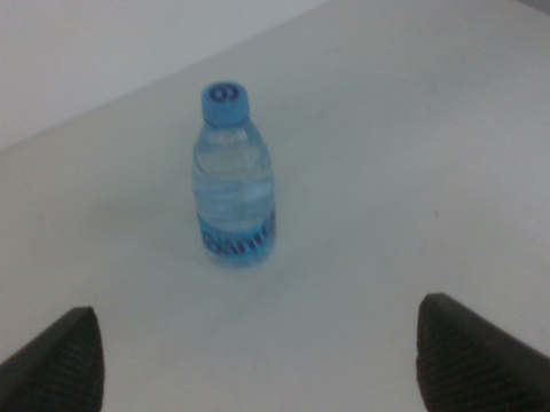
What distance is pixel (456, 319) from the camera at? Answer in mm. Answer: 104
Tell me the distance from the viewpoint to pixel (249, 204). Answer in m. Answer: 0.358
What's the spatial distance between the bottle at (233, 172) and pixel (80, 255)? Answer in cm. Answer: 20.2
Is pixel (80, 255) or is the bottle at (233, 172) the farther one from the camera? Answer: pixel (80, 255)
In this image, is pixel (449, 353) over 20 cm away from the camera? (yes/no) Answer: no
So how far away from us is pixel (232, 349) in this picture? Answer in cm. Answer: 39.0
